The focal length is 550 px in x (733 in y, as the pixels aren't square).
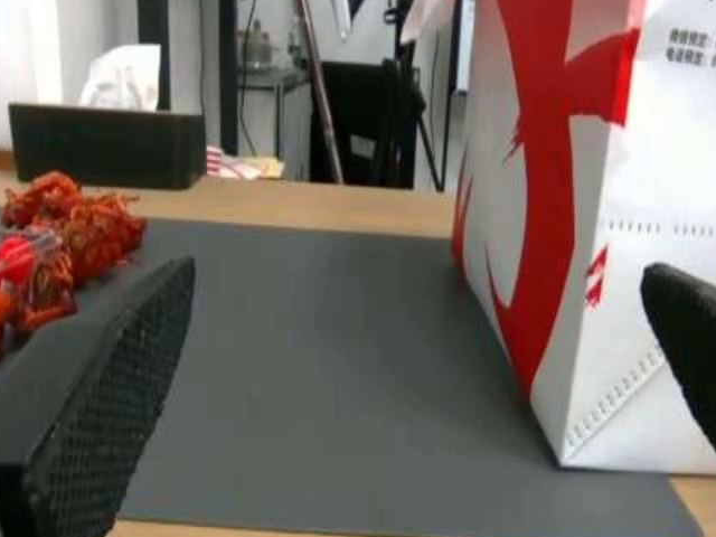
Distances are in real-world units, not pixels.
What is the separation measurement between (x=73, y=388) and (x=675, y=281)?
0.111 m

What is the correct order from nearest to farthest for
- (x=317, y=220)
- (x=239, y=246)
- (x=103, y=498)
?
(x=103, y=498) < (x=239, y=246) < (x=317, y=220)

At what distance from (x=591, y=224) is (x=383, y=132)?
2.310m

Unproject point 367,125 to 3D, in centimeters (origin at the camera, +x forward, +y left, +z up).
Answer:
(278.0, -5.0, 54.6)

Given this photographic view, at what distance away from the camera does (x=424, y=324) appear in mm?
418

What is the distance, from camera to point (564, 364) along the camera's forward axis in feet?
0.891

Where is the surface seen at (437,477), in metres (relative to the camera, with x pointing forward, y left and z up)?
(0.270, -0.040, -0.078)

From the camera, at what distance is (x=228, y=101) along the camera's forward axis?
4.647 ft

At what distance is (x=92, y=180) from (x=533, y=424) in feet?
2.122

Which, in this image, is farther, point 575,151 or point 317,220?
point 317,220

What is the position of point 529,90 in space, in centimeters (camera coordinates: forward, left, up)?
(31.0, -9.9, 7.7)

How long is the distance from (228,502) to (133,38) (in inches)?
36.25

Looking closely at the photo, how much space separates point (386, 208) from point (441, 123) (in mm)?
2041

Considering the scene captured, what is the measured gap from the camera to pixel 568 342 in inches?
10.56

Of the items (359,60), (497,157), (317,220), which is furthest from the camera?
(359,60)

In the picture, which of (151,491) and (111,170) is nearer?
(151,491)

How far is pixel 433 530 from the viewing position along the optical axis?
0.239 metres

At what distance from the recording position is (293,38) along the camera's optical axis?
2.793 m

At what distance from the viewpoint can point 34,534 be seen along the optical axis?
7.1 cm

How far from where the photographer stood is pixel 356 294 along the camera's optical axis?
1.528 ft

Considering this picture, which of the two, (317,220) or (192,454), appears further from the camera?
(317,220)

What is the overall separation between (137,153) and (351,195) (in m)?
0.295

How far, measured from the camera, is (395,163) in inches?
99.09
